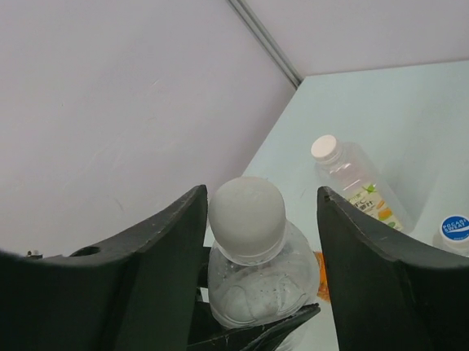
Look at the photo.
1. From the camera's view, can you rule out the largest bottle at (264,275) being to the right of the small slim bottle at (346,169)?
yes
2. Moving straight from the camera at a steady speed, which of the small slim bottle at (346,169) or the white cap at (246,212) would be reached sooner?
the white cap
3. To place a cup beside the white cap at (246,212) on the side away from the small slim bottle at (346,169), should it go right or left of the white cap at (246,212) in the image?
left
